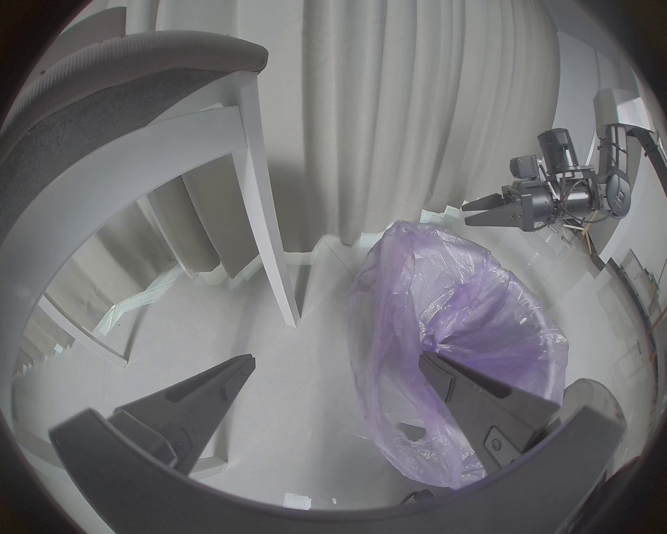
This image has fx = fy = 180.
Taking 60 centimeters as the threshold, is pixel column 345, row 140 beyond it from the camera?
No

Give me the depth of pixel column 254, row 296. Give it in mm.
450

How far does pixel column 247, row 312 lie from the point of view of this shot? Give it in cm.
41.1

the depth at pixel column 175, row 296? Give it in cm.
43.7

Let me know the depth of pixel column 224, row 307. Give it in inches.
16.5

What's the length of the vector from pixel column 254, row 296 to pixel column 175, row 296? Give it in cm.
27.7

